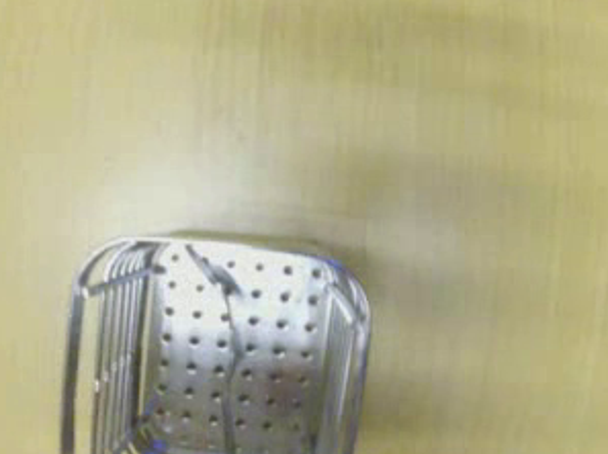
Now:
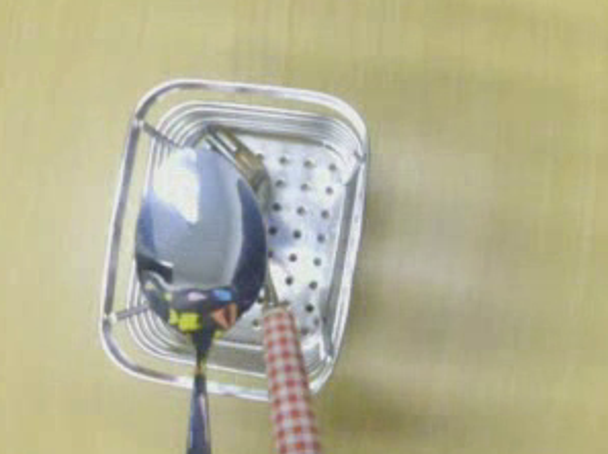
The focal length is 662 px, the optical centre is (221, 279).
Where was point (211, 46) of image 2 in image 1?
[168, 105]
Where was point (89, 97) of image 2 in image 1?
[31, 175]
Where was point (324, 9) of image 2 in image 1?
[297, 60]
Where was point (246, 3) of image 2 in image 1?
[206, 55]
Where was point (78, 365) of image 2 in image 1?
out of view
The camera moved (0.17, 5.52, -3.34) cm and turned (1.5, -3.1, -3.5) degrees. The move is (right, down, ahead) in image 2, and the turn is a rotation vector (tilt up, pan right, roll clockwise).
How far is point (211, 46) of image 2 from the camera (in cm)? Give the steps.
Match in image 1: (168, 105)
Lens distortion: too large to triangulate
Depth by eye: about 30.1 cm
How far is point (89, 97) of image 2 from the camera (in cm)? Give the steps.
Match in image 1: (31, 175)
Lens distortion: too large to triangulate
Depth by eye: about 31.2 cm
